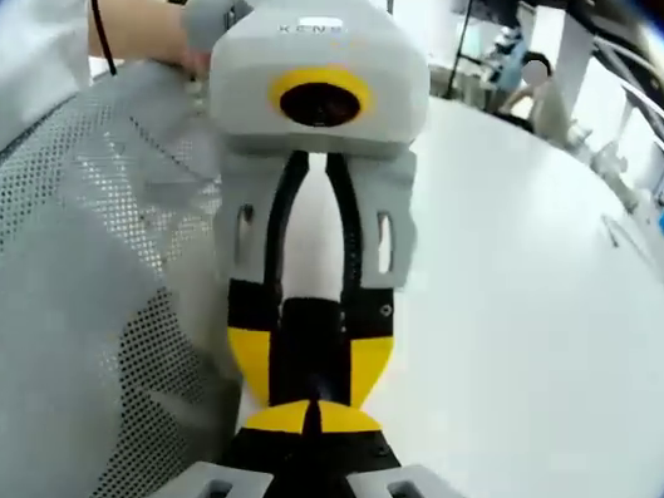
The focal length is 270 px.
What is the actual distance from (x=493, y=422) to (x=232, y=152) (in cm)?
21.9

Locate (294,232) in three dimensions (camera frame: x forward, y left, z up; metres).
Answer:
(0.213, 0.030, 0.013)

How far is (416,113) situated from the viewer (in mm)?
76

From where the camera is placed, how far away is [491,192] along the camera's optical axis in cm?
29.7

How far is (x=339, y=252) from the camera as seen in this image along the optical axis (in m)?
0.203

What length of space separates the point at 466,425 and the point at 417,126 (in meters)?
0.165

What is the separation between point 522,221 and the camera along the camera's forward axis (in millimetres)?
268

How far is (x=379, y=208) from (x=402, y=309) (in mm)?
86

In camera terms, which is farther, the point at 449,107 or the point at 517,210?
the point at 449,107

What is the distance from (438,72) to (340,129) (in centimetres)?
234.0

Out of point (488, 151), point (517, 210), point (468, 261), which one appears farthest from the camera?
point (488, 151)

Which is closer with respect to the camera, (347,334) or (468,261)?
(347,334)

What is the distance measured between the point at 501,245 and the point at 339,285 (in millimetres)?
178

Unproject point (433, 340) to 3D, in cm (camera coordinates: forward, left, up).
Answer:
(16.1, -6.9, -5.9)

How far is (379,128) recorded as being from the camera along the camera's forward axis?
8.4cm

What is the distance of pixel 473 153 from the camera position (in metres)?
0.371

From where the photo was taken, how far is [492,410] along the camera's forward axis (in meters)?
0.129

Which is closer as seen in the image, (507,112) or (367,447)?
(367,447)

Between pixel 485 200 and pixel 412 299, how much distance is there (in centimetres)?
19.0

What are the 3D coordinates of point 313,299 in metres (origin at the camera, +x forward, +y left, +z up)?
(0.147, 0.010, -0.028)

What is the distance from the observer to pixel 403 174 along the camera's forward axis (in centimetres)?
11.8

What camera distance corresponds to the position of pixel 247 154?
111 millimetres

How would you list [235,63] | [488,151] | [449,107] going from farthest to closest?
[449,107], [488,151], [235,63]
